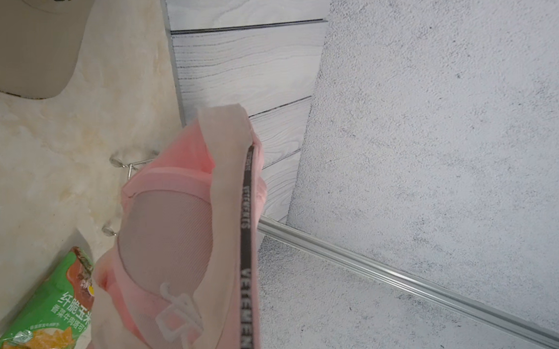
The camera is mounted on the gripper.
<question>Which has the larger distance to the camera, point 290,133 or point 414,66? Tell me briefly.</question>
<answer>Point 290,133.</answer>
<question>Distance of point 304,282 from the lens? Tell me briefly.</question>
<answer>80.7 cm.</answer>
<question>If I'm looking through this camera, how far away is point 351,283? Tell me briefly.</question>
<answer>82.5 cm.</answer>
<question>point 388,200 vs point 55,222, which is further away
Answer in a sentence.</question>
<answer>I'd go with point 388,200.</answer>
